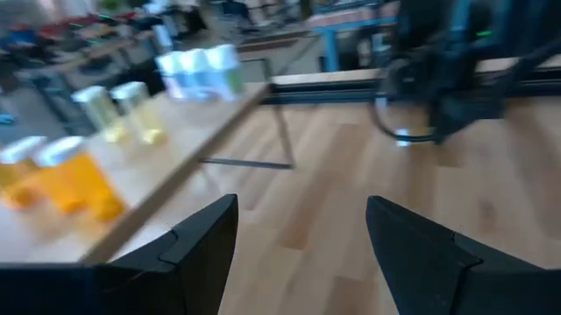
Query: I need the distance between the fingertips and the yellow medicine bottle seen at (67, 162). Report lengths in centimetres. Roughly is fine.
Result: Straight-line range from the fingertips to the yellow medicine bottle seen at (67, 162): 17 centimeters.
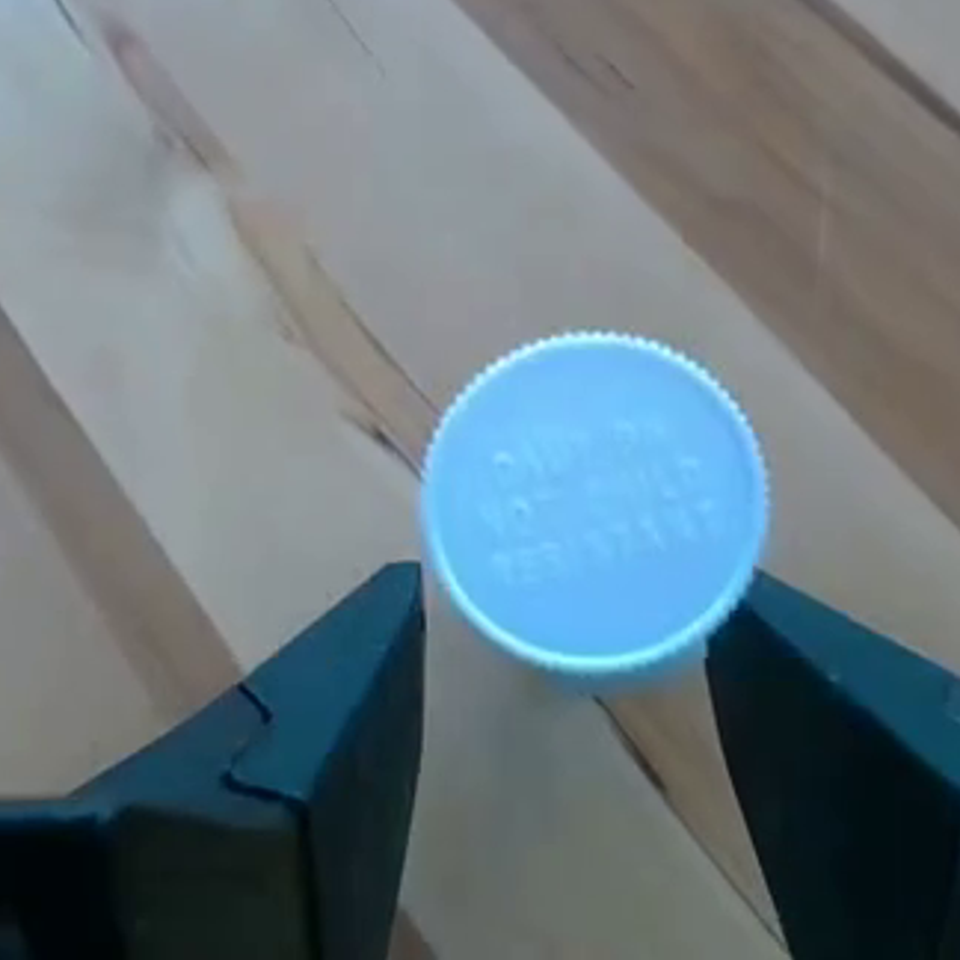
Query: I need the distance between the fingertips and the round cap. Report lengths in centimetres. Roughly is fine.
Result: Straight-line range from the fingertips to the round cap: 4 centimeters.
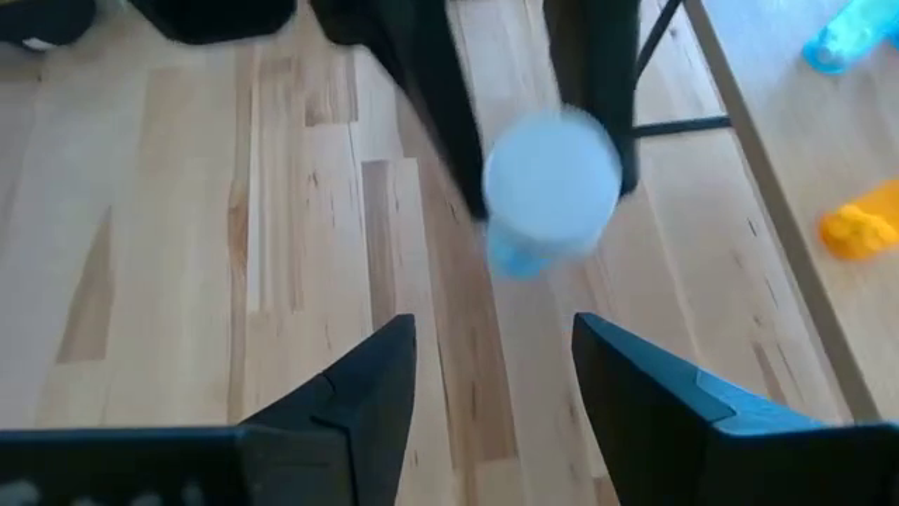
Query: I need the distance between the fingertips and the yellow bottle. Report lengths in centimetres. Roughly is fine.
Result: Straight-line range from the fingertips to the yellow bottle: 17 centimeters.
